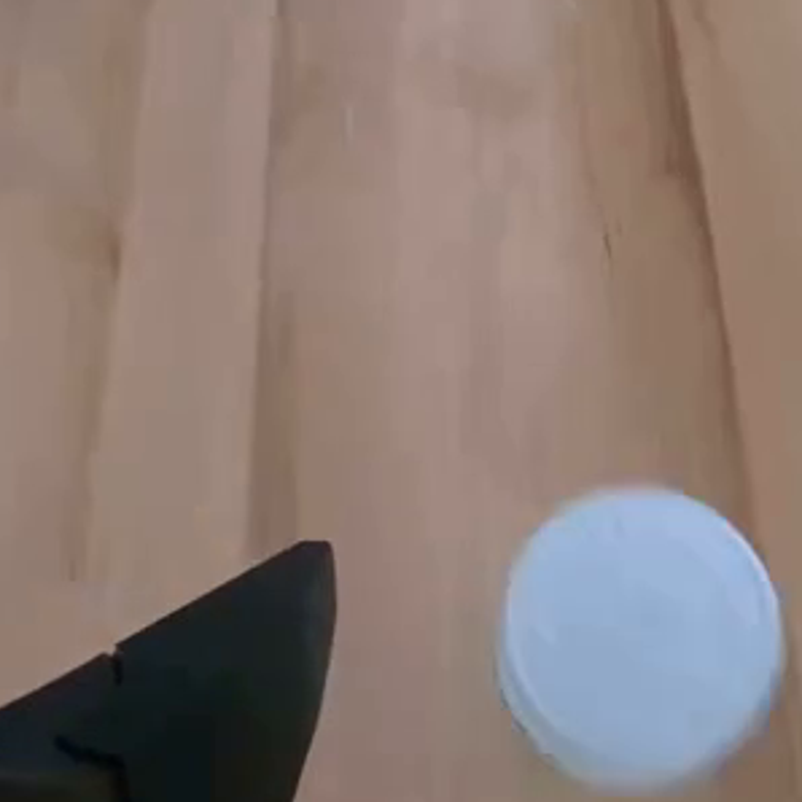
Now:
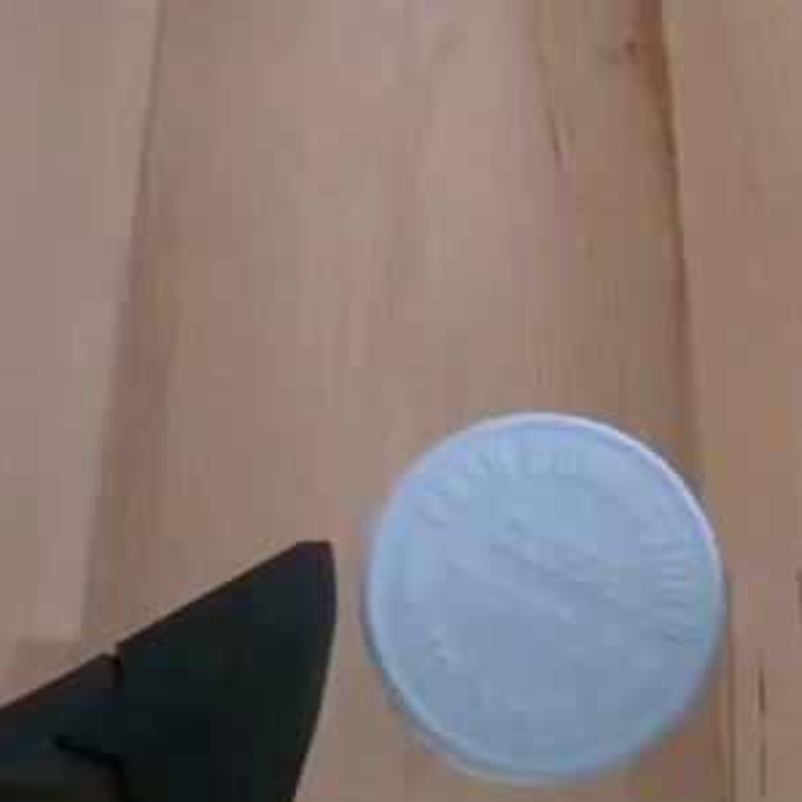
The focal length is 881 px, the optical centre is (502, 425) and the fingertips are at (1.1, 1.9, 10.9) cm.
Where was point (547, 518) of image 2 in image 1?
[634, 575]
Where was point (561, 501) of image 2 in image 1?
[640, 561]
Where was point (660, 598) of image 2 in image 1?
[726, 631]
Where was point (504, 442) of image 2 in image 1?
[590, 516]
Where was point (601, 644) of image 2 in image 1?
[682, 669]
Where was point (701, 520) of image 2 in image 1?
[755, 567]
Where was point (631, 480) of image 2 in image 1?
[697, 538]
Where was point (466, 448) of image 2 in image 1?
[562, 525]
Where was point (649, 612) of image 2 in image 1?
[718, 643]
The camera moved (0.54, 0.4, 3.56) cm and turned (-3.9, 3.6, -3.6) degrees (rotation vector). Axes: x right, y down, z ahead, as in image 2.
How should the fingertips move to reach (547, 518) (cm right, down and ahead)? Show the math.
In image 1: (634, 575)
Lens distortion: small
With the camera's turn undone = (634, 575) rotated by (3.9, -3.6, 3.6) degrees = (569, 519)
Shift in x = 569 - 547 = 22 px
Pixels from centre = 569 - 502 = 67 px
Depth = (focal length * move right - pixels from centre * move ahead) / shift = (881 * 0.54 - 67 * 3.56) / 22 = (475.74 - 238.52) / 22 = 237.22 / 22 = 10.8 cm
Right of the camera = (x - centre x) * depth / focal length = (547 - 502) * 10.8 / 881 = 0.6 cm
Down from the camera = (y - centre y) * depth / focal length = (518 - 425) * 10.8 / 881 = 1.1 cm
From the fingertips = (right, down, depth) - fingertips = (0.6, 1.1, 10.8) - (1.1, 1.9, 10.9) = (-0.5, -0.8, -0.1) cm
Is that point where the fingertips would close? yes
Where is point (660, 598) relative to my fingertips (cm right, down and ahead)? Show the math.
In image 1: (726, 631)
Lens distortion: small
With the camera's turn undone = (726, 631) rotated by (3.9, -3.6, 3.6) degrees = (654, 578)
Shift in y = 578 - 598 = -20 px
Pixels from centre = 578 - 425 = 153 px
Depth = (focal length * move down - pixels from centre * move ahead) / shift = (881 * 0.4 - 153 * 3.56) / (-20) = (352.4 - 544.68) / (-20) = -192.28 / (-20) = 9.6 cm
Right of the camera = (x - centre x) * depth / focal length = (660 - 502) * 9.6 / 881 = 1.7 cm
Down from the camera = (y - centre y) * depth / focal length = (598 - 425) * 9.6 / 881 = 1.9 cm
From the fingertips = (right, down, depth) - fingertips = (1.7, 1.9, 9.6) - (1.1, 1.9, 10.9) = (0.6, 0.0, -1.3) cm
Is that point where the fingertips would close? yes
